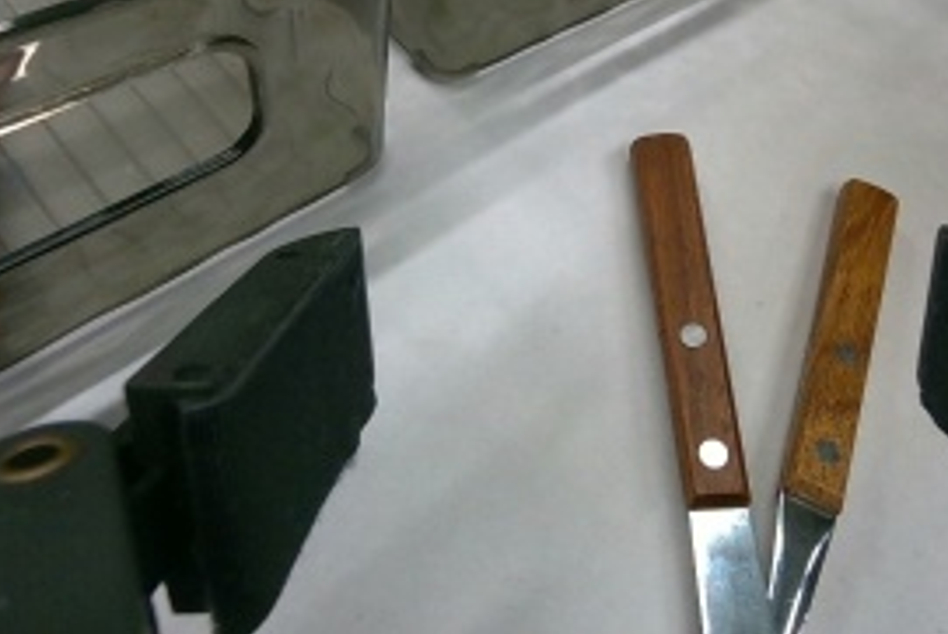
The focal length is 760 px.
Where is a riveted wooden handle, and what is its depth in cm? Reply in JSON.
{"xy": [704, 408], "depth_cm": 16.3}
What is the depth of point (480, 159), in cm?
20.2
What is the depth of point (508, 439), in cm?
16.1
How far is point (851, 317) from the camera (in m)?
0.187
